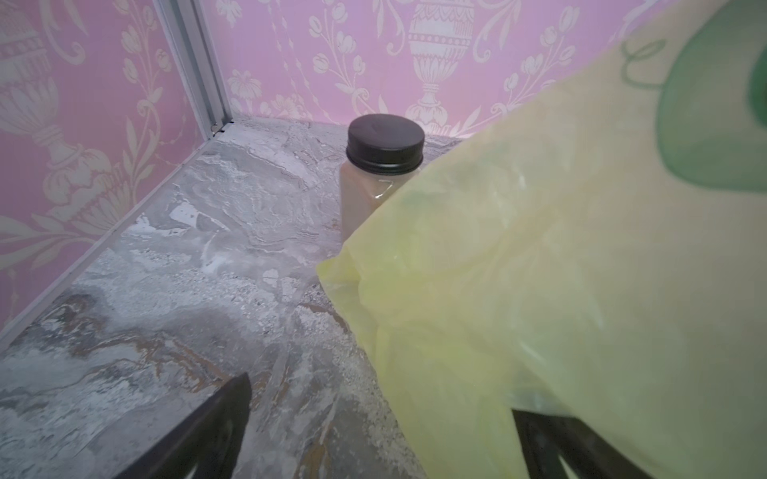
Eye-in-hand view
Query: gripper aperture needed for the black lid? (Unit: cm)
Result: 4.0cm.
